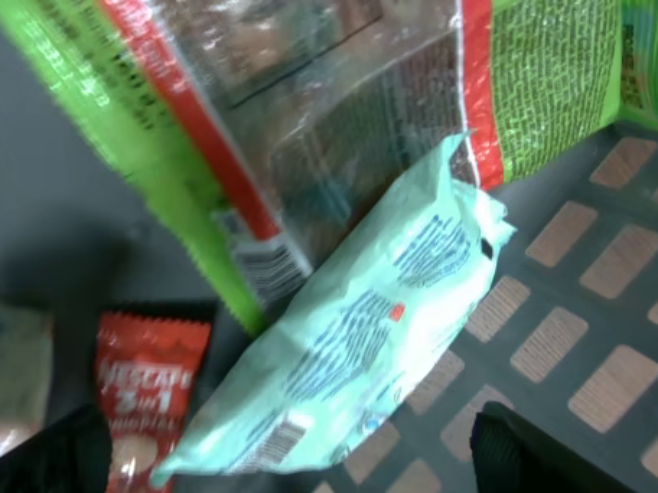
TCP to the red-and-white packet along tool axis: 5.2 cm
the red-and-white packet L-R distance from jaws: left 4.5 cm
